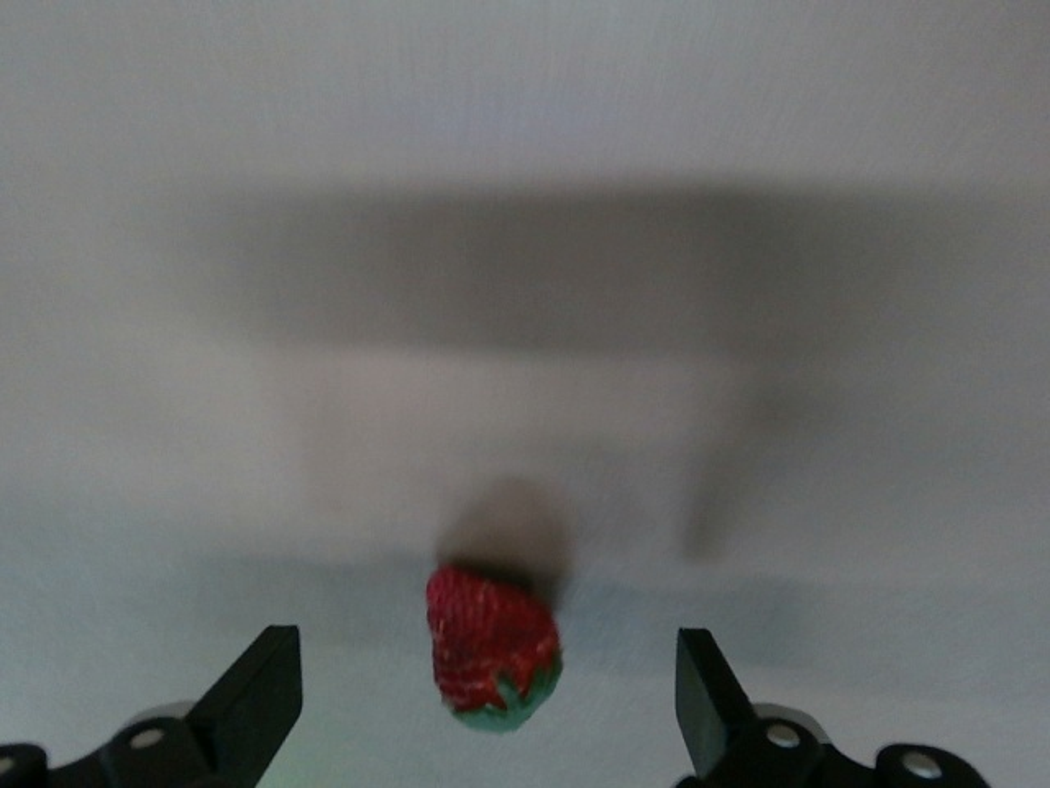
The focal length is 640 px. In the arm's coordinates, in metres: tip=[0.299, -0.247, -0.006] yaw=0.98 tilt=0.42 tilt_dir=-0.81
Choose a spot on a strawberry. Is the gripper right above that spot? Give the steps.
Strawberry: pixel (489, 645)
Where the gripper would land: (490, 641)
Offset right in the picture ~ 0.002 m
Offset up in the picture ~ 0.010 m
Picture right, in the arm's axes = (cos(yaw), sin(yaw)) = (cos(0.98), sin(0.98)) = (0.557, 0.830)
Picture up, in the arm's axes = (-sin(yaw), cos(yaw)) = (-0.830, 0.557)
Move = offset right * picture right + offset up * picture up = 0.002 * (0.557, 0.830) + 0.010 * (-0.830, 0.557) = (-0.007, 0.007) m
New position = tip + move = (0.299, -0.247) + (-0.007, 0.007) = (0.292, -0.240) m
Distance to move = sqrt((-0.007)**2 + 0.007**2) = 0.010 m
Lined up (within 0.02 m)? 0.010 < 0.02, so yes
